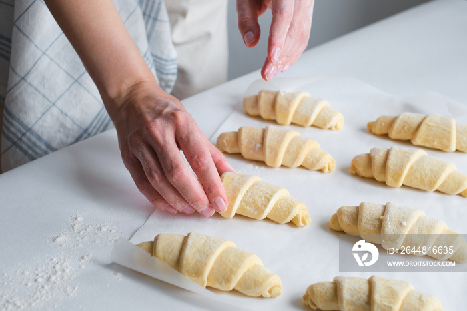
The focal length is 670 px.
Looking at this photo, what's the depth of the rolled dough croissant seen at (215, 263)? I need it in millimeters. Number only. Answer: 561
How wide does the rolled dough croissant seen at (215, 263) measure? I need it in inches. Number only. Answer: 1.6
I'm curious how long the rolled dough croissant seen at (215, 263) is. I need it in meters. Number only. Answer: 0.125
